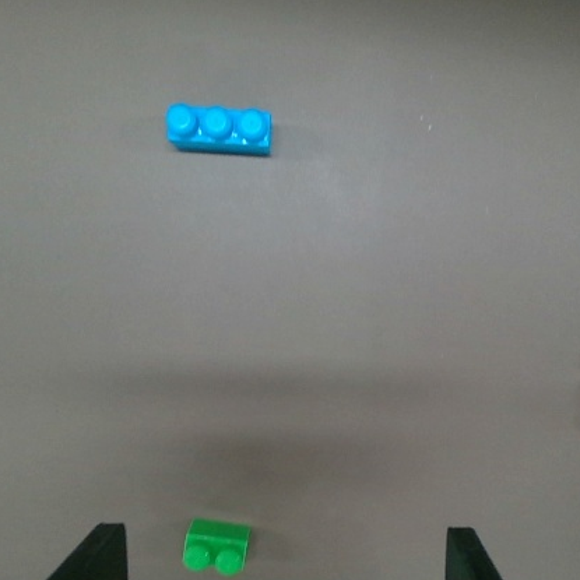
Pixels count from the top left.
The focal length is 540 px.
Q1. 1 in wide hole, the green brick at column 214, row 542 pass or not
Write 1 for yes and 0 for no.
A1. 0

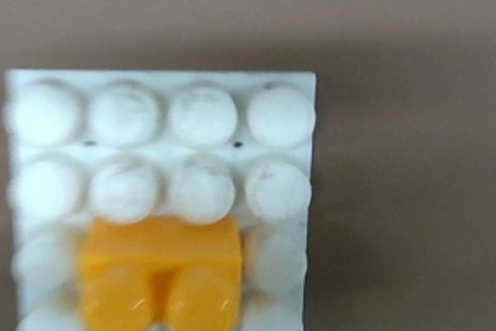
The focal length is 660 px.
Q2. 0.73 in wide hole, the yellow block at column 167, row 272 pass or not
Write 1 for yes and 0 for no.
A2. 0

